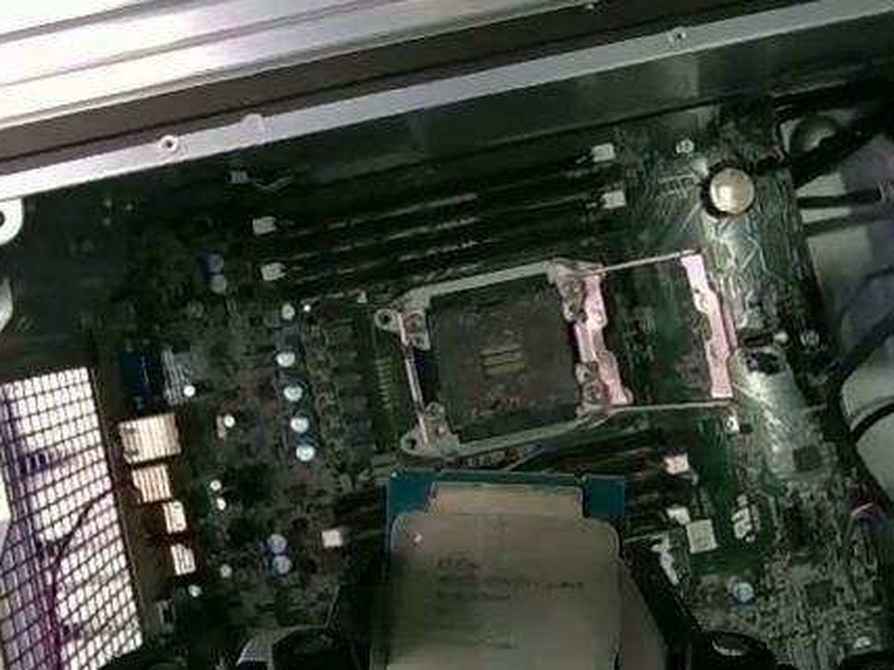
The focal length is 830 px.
The span of the cpu socket from edge to edge is 8.7 centimeters.
